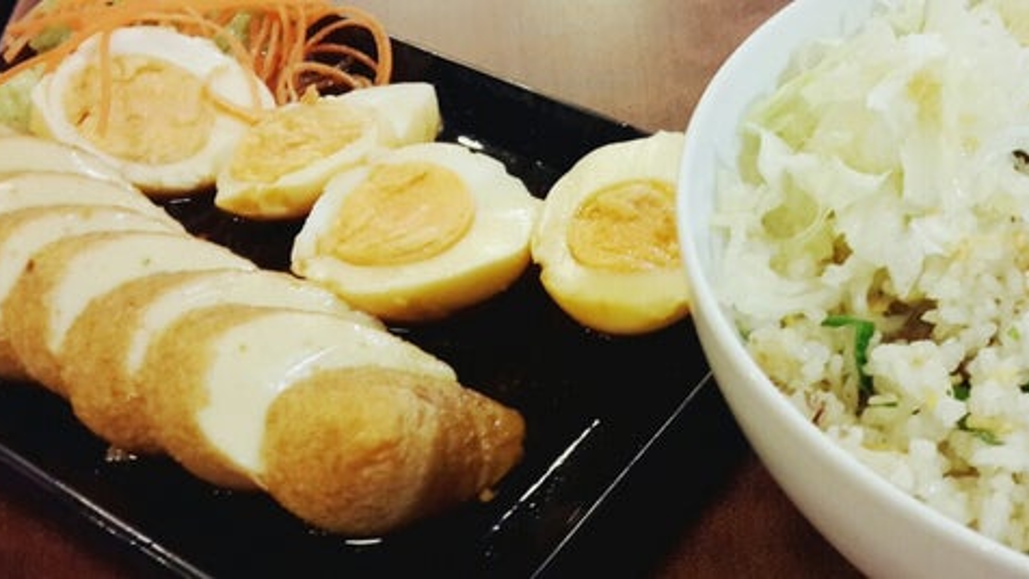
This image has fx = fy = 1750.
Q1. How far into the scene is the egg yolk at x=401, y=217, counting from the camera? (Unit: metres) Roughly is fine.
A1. 0.37

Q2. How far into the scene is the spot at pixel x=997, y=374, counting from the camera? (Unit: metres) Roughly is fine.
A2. 0.25

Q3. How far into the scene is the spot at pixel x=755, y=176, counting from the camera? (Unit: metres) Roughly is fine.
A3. 0.28

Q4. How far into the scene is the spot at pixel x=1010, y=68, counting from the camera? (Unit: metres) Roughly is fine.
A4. 0.29

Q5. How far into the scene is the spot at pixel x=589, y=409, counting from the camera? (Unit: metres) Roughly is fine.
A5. 0.33

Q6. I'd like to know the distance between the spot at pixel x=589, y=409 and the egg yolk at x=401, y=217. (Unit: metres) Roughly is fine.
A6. 0.07

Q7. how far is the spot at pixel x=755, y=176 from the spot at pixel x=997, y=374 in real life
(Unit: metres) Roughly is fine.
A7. 0.05

